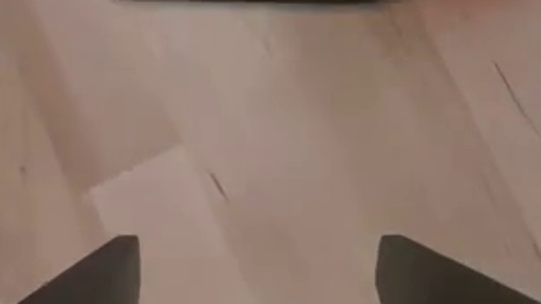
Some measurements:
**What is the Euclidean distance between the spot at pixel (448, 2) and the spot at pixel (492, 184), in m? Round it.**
0.06 meters

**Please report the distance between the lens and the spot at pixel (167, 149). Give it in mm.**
204 millimeters

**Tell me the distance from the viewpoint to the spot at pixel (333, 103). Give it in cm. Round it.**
20 centimeters

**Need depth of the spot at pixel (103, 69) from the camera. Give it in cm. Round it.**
21 centimeters

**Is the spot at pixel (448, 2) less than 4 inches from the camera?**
no

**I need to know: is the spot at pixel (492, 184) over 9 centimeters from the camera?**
yes

